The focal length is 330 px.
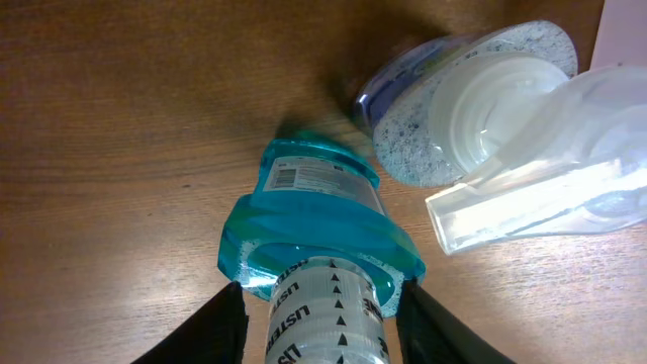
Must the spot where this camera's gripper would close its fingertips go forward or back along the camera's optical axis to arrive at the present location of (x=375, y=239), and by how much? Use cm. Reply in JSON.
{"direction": "forward", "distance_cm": 2.0}

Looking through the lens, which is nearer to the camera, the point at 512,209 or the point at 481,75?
the point at 512,209

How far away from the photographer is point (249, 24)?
0.205 m

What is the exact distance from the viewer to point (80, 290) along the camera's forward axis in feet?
0.908

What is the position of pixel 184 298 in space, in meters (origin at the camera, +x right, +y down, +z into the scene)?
(-0.121, 0.100, 0.281)

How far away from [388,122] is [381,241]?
0.048 metres

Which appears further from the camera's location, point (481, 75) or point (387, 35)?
point (387, 35)

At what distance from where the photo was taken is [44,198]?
9.68 inches

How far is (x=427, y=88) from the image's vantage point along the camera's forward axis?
12.1 cm

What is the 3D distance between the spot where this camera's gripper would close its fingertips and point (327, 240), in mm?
20

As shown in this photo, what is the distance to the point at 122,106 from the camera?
222mm

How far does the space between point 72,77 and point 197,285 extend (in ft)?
0.586

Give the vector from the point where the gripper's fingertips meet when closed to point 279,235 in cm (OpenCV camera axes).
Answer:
(-1.4, -1.6, 1.7)

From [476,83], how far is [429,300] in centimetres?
6.9

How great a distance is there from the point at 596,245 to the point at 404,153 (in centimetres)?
24.0

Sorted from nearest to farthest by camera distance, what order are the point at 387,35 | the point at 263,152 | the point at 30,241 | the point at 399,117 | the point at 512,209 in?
the point at 512,209, the point at 399,117, the point at 387,35, the point at 263,152, the point at 30,241

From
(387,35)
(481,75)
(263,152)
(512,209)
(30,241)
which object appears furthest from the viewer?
(30,241)

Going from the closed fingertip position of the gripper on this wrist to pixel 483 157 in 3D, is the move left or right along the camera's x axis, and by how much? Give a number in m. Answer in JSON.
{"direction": "right", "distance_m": 0.052}

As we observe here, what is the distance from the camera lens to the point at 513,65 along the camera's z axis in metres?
0.103

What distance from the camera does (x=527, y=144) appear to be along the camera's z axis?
2.70 inches

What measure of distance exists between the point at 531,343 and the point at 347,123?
0.272 m

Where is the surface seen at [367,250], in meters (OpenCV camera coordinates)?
(0.015, 0.023, 0.111)

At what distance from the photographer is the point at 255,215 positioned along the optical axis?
12.1 centimetres

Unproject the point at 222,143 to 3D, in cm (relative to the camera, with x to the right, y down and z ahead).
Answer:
(-7.2, -2.8, 23.2)

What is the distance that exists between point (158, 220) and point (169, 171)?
0.142ft

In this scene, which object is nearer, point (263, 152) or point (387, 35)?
point (387, 35)

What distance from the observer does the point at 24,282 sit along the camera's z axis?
0.897 feet
